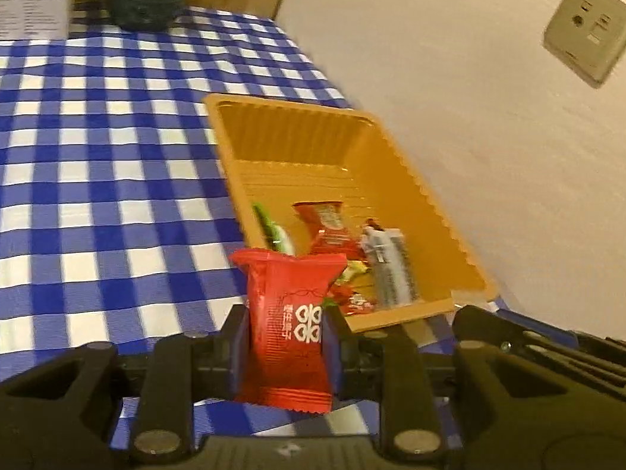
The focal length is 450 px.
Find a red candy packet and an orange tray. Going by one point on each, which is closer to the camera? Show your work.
Red candy packet: pixel (285, 374), depth ≈ 14.6 cm
Orange tray: pixel (285, 153), depth ≈ 50.3 cm
Compare the depths: 14.6 < 50.3
Closer to the camera: red candy packet
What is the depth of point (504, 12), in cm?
43.1
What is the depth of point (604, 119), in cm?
34.7
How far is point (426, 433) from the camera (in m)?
0.062
